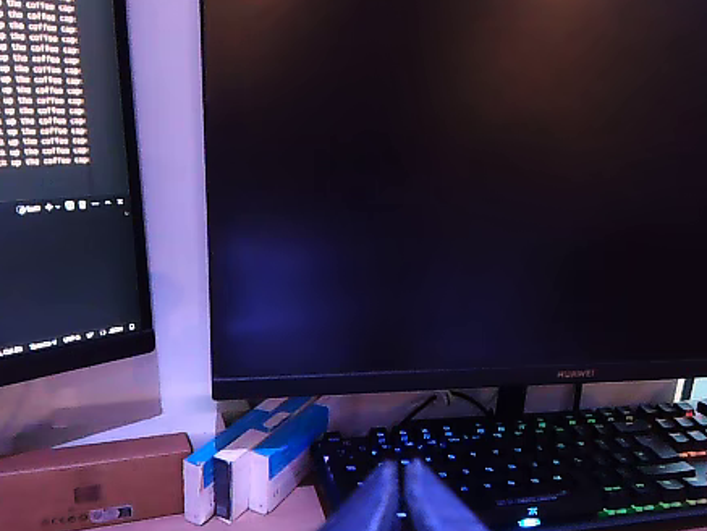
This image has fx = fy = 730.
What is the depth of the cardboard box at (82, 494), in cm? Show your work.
Real size: about 6.1 cm
Endpoints: (75, 448), (88, 528)
Size in the image = sqrt((88 - 75)^2 + (528 - 448)^2) = 81 px
Distance from the camera = focal length * real size / size in the image = 730 * 6.1 / 81 = 55.0 cm
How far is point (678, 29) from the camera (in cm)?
52.2
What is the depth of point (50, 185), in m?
0.480
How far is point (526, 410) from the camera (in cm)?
70.3
